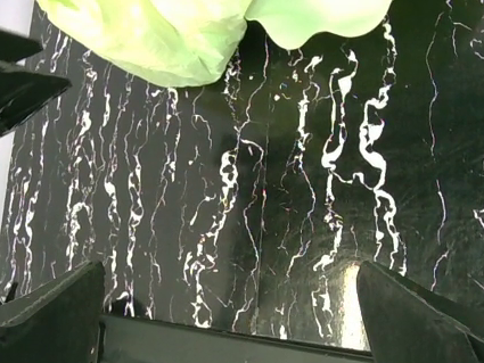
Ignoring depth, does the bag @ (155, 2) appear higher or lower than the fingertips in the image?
higher
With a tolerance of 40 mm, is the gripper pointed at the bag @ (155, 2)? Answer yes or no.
no
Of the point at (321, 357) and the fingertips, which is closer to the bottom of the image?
the point at (321, 357)
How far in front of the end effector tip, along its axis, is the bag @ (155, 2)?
343 mm
